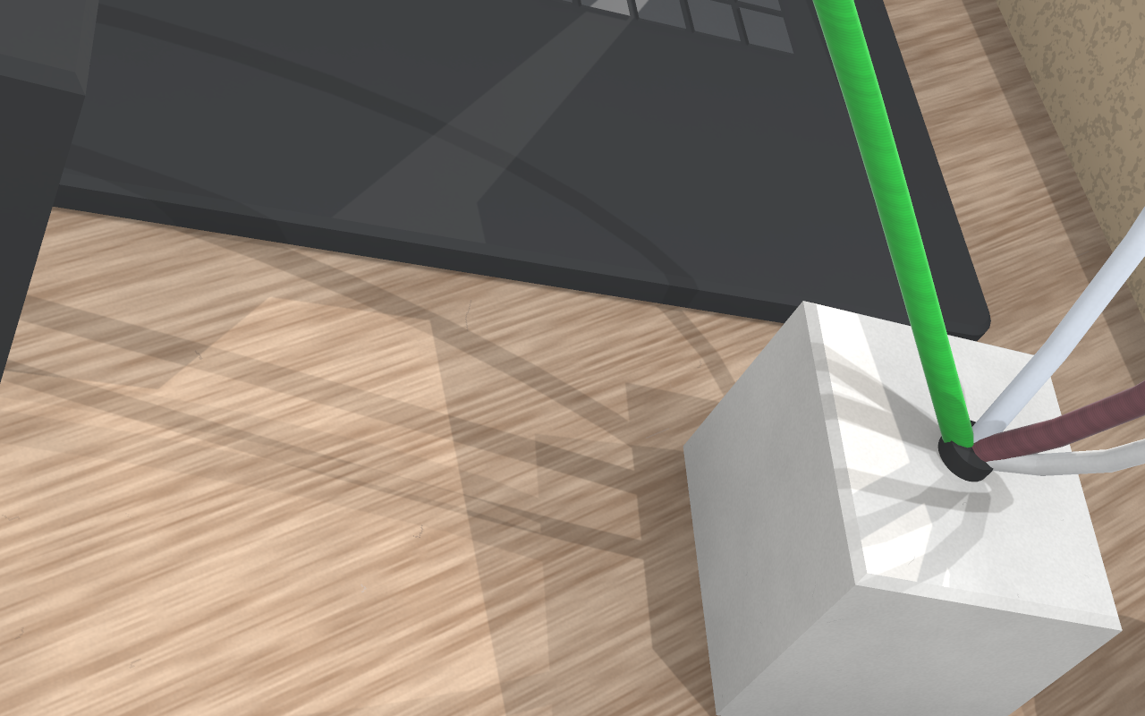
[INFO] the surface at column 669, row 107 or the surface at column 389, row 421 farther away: the surface at column 669, row 107
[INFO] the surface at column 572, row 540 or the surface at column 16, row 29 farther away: the surface at column 572, row 540
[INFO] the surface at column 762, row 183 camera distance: 50.9 centimeters
